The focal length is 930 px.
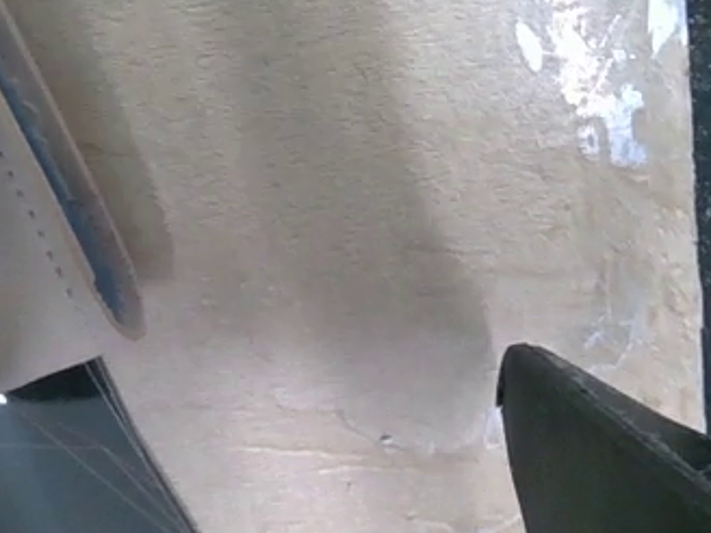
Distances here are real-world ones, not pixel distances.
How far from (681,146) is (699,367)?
0.128 feet

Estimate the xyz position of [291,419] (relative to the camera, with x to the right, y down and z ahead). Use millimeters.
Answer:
(-11, 26, 157)

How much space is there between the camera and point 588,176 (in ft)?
0.48

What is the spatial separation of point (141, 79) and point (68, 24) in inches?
0.50

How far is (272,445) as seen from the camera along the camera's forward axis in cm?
15.9

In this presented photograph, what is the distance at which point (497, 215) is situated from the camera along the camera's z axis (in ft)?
0.49

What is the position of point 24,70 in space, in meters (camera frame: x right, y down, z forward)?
(-0.048, -0.028, 0.130)

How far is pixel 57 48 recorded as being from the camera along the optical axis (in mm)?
131

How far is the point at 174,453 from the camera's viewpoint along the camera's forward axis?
6.19 inches

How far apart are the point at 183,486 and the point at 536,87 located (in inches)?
3.46

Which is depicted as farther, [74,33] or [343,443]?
[343,443]

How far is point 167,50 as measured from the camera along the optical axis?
133 millimetres

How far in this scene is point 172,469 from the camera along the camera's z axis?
158 mm

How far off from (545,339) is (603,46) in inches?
1.87

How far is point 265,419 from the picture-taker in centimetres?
15.7

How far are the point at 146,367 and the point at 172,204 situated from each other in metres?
0.03

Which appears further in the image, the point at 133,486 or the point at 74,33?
the point at 133,486

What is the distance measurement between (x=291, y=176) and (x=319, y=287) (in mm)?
19

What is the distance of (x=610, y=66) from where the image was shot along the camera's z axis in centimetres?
14.2

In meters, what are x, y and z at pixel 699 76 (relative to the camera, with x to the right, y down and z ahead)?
(0.051, -0.028, 0.144)
